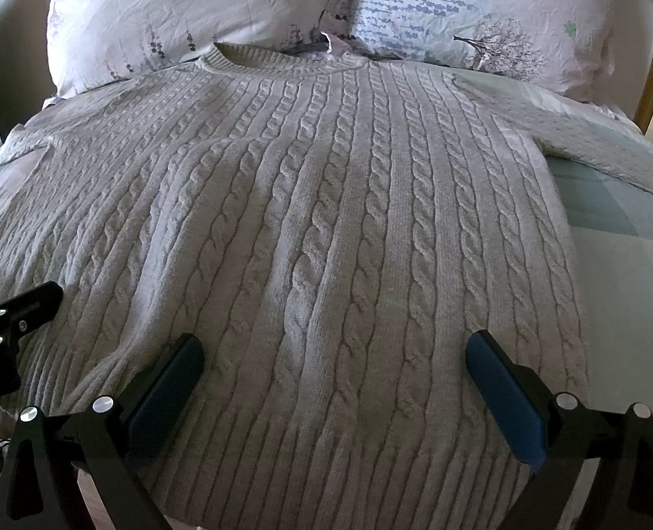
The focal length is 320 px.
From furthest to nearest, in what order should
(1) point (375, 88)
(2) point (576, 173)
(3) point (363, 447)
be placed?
1. (1) point (375, 88)
2. (2) point (576, 173)
3. (3) point (363, 447)

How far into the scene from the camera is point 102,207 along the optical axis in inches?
6.54

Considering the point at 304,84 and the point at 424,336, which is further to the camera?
the point at 304,84

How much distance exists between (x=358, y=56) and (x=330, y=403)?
0.415 metres

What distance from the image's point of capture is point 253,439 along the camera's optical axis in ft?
0.307

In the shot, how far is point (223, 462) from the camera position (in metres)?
0.087

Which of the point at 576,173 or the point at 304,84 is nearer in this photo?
the point at 576,173

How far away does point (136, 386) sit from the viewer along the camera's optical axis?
0.075 m

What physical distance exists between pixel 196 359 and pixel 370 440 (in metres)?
0.067

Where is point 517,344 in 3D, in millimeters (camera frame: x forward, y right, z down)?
(112, 80, 34)

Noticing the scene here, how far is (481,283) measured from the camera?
0.133 metres

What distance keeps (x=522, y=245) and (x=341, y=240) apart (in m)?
0.099

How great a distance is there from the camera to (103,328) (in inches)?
4.65

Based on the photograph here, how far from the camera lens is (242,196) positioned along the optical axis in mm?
164

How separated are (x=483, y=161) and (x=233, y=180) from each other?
170mm

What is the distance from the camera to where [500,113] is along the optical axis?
0.844 feet

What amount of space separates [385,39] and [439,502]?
48.6 centimetres

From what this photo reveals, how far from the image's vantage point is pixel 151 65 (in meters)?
0.370

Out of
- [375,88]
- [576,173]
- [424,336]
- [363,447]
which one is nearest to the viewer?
[363,447]

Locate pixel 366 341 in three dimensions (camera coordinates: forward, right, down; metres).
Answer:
(0.117, 0.015, 0.029)

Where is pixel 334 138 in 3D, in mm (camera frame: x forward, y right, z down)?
(212, 5, -90)

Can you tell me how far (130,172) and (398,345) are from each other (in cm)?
21.2

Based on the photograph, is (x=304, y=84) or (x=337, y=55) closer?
(x=304, y=84)
